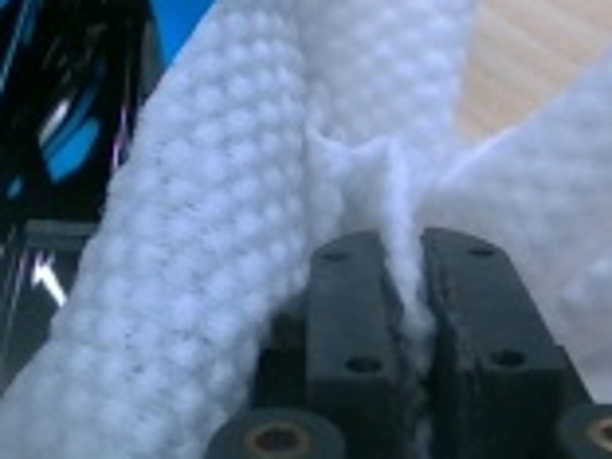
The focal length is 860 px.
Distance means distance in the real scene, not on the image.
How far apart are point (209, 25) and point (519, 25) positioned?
7.4 centimetres

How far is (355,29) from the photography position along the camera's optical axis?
0.095m

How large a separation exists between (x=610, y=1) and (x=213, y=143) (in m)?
0.092

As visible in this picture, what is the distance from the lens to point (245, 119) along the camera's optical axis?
0.272 feet

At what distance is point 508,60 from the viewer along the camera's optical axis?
0.456 ft

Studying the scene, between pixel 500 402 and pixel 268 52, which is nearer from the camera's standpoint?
pixel 500 402

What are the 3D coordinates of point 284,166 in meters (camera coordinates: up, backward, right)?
(0.006, -0.085, -0.002)

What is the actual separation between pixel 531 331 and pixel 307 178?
0.032 meters

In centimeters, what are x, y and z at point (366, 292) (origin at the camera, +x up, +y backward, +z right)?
(-0.6, -7.6, 0.5)

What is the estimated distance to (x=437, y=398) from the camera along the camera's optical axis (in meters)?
0.073

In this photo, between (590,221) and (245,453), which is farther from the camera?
(590,221)

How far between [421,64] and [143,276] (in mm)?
42

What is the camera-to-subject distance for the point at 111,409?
68 mm

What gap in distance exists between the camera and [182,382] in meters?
0.070

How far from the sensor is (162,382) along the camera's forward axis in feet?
0.227

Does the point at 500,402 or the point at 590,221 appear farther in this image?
the point at 590,221

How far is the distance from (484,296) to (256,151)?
2.6cm

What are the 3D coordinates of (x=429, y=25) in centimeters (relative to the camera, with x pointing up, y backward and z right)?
(2.3, -9.7, 1.4)

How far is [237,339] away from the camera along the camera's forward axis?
74 millimetres

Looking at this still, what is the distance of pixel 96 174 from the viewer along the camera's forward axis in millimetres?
99
